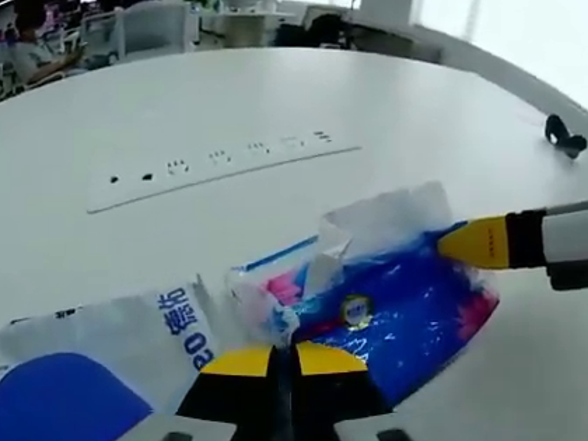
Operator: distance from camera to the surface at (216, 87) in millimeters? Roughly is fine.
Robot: ~442 mm
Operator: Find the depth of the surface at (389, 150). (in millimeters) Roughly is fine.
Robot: ~340 mm
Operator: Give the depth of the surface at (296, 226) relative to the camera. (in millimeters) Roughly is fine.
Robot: ~222 mm
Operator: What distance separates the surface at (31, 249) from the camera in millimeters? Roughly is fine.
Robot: ~162 mm
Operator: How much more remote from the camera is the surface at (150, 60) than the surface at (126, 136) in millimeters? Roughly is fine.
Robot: ~295 mm
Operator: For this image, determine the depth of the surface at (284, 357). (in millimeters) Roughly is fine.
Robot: ~111 mm
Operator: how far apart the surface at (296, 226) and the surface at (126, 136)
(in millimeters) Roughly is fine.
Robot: ~233 mm
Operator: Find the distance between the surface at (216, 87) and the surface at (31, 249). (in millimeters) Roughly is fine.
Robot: ~378 mm
